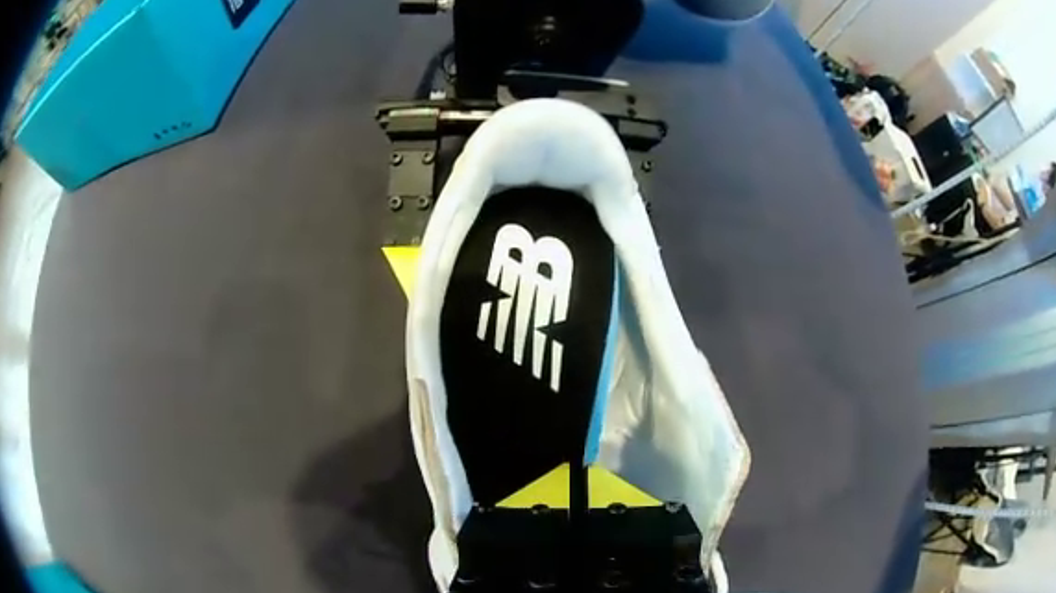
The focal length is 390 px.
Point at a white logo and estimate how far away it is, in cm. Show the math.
Location: (533, 278)
Edge pixels: (517, 364), (532, 237)
Apparent size = √((532 − 517)² + (364 − 237)²) = 128 px
True size ≈ 4.0 cm
Distance from the camera = focal length × true size / apparent size = 390 × 4.0 / 128 = 12.2 cm
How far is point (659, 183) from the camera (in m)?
0.25
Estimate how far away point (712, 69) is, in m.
0.30
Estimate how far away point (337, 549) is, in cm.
14.7
